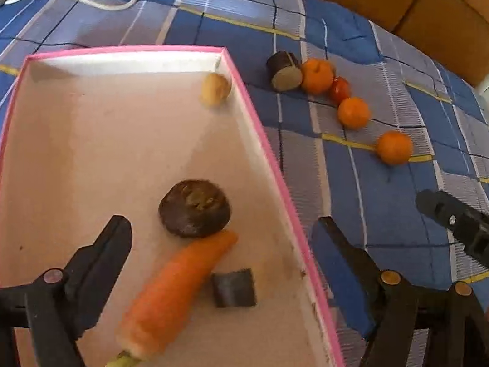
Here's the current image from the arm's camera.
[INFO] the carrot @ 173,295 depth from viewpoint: 13 centimetres
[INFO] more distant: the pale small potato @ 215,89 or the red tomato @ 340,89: The red tomato
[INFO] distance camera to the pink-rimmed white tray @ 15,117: 16 centimetres
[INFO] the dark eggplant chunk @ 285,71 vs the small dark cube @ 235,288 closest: The small dark cube
